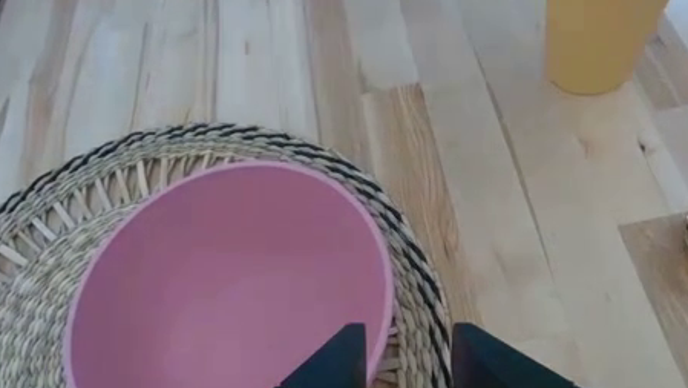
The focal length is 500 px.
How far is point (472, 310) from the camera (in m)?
0.273
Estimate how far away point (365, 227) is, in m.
0.230
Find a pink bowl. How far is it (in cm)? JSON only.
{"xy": [242, 266], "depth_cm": 28.2}
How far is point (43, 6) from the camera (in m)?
0.499
